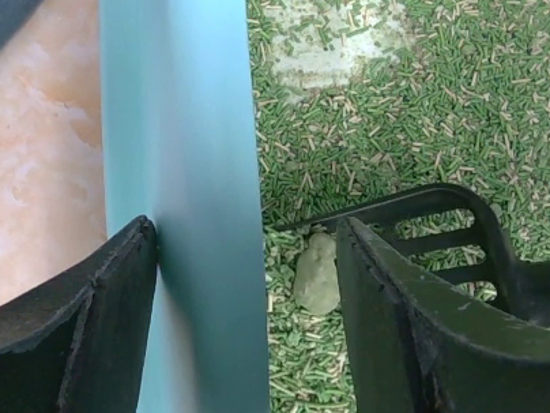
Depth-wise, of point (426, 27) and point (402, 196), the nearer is point (402, 196).
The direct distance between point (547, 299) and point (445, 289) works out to 0.116 meters.
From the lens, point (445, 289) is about 0.099 meters away.
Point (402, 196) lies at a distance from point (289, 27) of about 0.106 meters.
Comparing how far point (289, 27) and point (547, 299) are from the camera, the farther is point (289, 27).
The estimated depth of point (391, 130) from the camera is 0.266 meters.
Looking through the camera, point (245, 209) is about 0.112 meters away.
